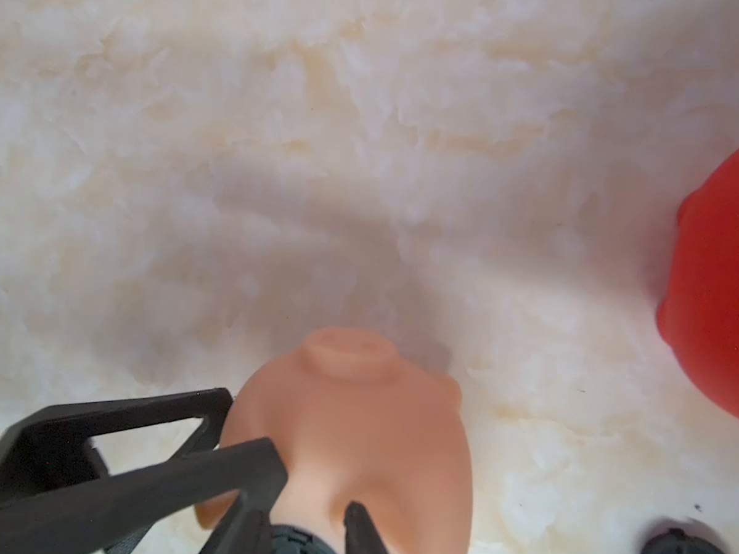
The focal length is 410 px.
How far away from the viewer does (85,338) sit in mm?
251

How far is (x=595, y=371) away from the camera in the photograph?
0.712ft

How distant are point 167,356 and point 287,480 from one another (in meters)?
0.157

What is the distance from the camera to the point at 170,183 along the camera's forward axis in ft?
0.844

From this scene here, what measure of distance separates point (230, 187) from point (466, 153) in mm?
139

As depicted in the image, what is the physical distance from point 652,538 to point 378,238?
18.2 centimetres

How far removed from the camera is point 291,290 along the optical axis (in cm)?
23.9

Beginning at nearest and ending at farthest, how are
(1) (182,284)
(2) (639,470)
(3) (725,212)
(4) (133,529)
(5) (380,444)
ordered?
(4) (133,529) → (5) (380,444) → (3) (725,212) → (2) (639,470) → (1) (182,284)

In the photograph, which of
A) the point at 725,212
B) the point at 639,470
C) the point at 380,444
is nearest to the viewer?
the point at 380,444

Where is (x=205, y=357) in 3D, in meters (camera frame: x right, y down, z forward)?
(-0.102, 0.046, 0.240)

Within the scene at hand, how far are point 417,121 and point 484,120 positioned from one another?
3.5cm

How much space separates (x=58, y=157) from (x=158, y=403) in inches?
8.59

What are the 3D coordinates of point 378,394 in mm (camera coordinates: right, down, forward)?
(2, 37, 141)

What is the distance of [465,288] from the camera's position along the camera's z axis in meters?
0.229

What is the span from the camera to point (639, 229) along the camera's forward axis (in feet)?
0.733

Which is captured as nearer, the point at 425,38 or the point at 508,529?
the point at 508,529

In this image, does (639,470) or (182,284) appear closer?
(639,470)

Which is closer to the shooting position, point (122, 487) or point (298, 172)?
point (122, 487)

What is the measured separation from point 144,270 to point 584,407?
25.9 centimetres

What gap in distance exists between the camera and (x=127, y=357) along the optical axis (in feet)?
0.807

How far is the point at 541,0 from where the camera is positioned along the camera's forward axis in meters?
0.243

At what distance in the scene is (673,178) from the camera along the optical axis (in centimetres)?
22.5

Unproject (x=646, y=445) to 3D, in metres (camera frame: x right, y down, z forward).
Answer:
(0.125, 0.073, 0.211)
